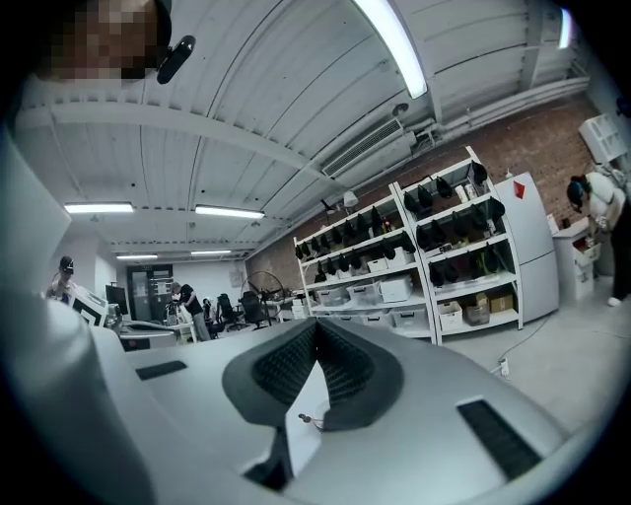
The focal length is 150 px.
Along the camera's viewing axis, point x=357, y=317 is 2.2 meters out.
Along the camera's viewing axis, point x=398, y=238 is 1.9 meters out.
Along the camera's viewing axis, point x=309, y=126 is 1.7 meters out.
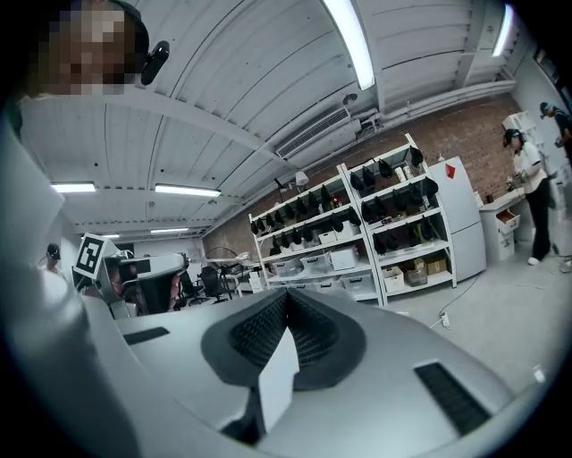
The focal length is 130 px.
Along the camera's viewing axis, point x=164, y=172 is 2.0 meters out.
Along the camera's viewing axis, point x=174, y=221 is 4.2 meters out.
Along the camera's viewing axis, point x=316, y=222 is 2.4 meters out.
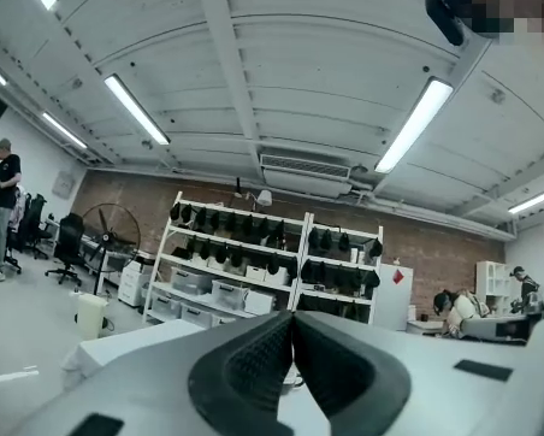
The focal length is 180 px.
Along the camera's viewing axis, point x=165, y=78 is 1.9 meters out.
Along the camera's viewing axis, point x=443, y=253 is 2.8 meters out.
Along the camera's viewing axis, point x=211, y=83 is 1.9 meters out.
